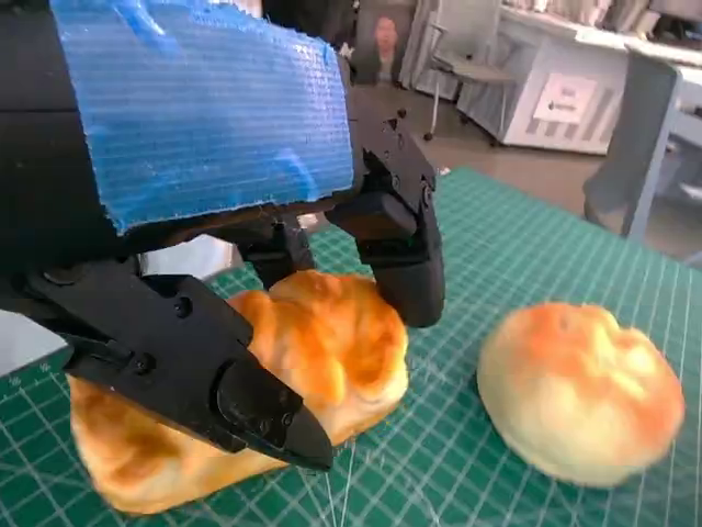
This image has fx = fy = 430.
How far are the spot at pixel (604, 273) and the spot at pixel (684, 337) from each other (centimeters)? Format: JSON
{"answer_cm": 6.3}

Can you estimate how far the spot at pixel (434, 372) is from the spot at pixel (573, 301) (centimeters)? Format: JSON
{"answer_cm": 12.7}

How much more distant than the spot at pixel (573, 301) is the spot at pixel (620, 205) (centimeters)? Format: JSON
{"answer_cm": 77.8}

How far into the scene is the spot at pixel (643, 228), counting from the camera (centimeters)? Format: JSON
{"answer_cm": 97.1}

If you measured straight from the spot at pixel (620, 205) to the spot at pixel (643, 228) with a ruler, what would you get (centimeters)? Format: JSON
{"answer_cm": 9.9}

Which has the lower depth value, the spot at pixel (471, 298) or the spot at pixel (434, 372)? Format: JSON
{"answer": "spot at pixel (434, 372)"}

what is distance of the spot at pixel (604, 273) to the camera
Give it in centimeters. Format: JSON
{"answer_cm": 30.4}

